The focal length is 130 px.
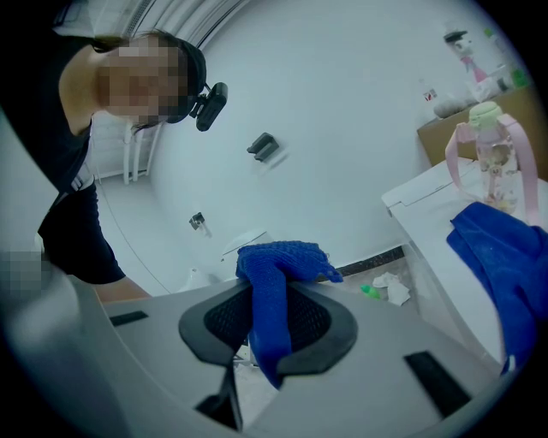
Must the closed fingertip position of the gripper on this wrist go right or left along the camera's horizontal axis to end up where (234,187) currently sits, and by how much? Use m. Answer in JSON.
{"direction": "left", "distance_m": 0.314}

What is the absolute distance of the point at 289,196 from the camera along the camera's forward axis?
2.776 ft

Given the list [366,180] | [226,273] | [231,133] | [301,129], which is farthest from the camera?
[226,273]

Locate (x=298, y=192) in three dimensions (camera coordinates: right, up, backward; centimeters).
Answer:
(16.3, 14.8, -80.9)

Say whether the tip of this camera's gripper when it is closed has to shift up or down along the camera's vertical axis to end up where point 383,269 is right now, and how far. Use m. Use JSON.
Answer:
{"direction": "down", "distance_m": 0.299}

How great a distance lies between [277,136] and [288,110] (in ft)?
0.57

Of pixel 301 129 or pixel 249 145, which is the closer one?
pixel 301 129

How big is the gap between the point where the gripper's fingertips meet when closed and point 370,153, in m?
0.78

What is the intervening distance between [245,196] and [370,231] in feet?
3.00

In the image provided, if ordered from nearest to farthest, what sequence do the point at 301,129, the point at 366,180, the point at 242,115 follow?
the point at 366,180 < the point at 301,129 < the point at 242,115

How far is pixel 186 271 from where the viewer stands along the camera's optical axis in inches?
71.25

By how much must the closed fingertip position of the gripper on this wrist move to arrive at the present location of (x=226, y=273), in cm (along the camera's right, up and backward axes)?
(-59.8, -70.7, -145.0)

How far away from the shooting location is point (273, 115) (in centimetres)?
70.7

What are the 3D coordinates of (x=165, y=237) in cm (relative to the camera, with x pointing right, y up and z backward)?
(-180.8, -37.5, -180.6)

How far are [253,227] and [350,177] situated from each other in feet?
2.64

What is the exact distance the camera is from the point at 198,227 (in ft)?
4.94

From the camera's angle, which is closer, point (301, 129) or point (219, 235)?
point (301, 129)

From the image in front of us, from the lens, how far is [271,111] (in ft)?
2.31

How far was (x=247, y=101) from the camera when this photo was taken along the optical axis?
0.74 m

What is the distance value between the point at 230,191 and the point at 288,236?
0.61 m

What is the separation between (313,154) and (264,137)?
31.1 cm

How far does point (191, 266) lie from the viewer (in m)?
1.91

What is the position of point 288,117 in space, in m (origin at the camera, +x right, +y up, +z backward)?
(0.093, 0.596, -0.677)

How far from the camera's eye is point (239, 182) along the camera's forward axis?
39.28 inches

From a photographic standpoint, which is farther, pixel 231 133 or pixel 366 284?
pixel 231 133

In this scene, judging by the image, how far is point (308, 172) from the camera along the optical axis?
0.74 metres

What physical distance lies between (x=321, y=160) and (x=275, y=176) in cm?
31.4
